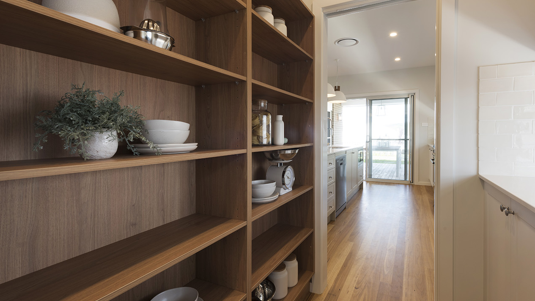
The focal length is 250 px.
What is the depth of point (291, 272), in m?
1.779
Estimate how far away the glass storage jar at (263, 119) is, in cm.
151.1
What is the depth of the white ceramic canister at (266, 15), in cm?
146.6
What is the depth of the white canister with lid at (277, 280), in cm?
165.6
